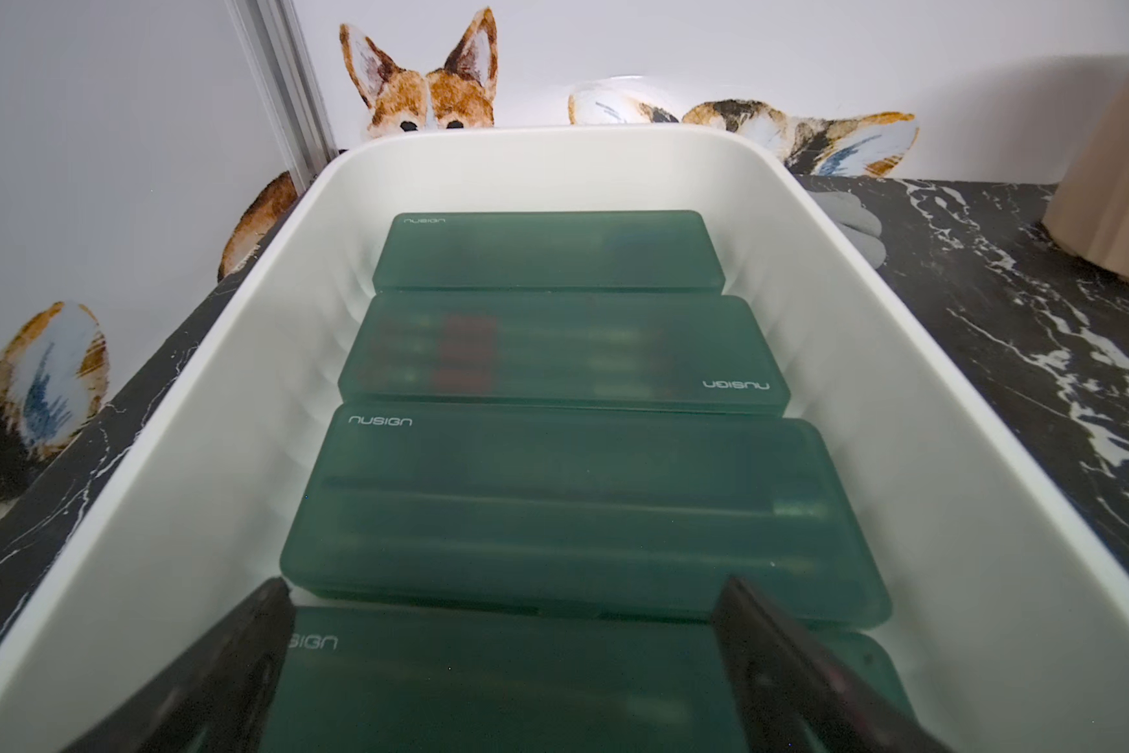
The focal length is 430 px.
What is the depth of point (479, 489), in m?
0.161
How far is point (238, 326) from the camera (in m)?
0.164
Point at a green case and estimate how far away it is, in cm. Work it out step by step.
Location: (620, 249)
Edges: (383, 249), (714, 252)
Size in the image = sqrt((714 - 383)^2 + (252 - 249)^2) = 331 px
Physical size ≈ 19.0 cm
Depth = focal length * physical size / size in the image = 430 * 19.0 / 331 = 24.7 cm
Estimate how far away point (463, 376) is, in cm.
19.4
